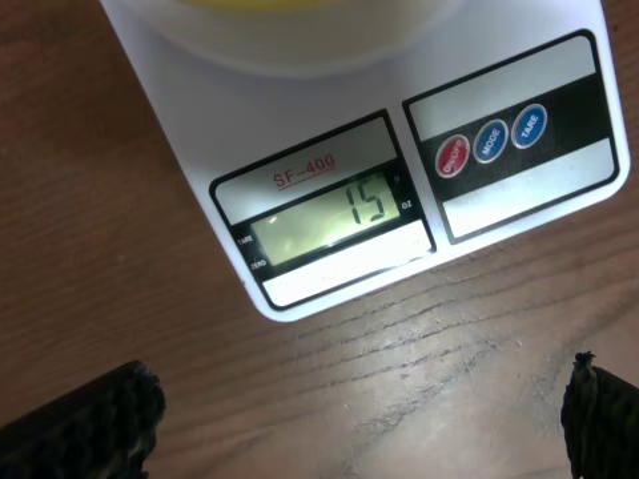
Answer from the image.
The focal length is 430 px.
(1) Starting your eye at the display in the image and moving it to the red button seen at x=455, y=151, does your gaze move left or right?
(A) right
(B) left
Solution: A
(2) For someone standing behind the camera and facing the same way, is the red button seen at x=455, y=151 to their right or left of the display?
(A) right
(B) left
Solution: A
